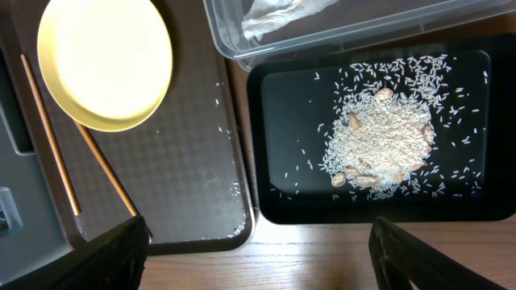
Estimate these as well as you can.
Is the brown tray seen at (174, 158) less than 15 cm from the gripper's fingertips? No.
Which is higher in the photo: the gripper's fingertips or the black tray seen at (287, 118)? The black tray seen at (287, 118).
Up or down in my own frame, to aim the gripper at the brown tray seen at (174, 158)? Down.
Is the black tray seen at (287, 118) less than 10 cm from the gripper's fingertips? No.
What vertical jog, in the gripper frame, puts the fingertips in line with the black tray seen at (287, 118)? 3.4 cm down.
